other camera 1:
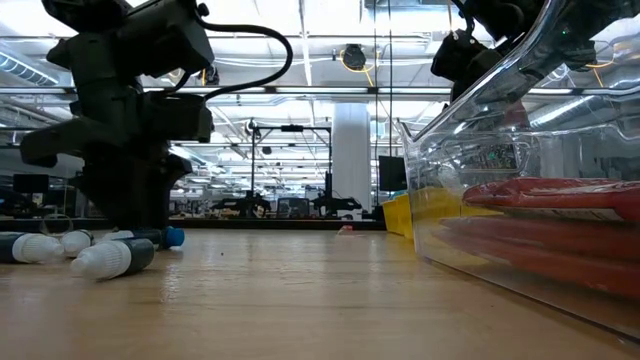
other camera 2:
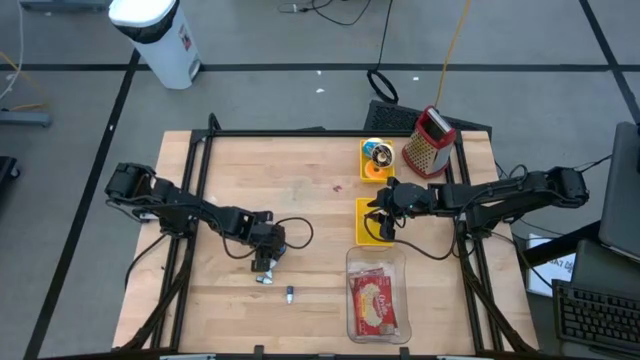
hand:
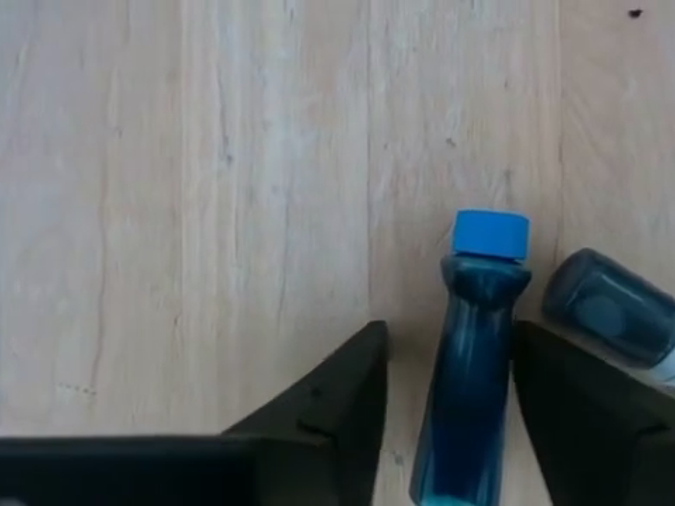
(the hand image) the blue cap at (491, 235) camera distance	8.6 centimeters
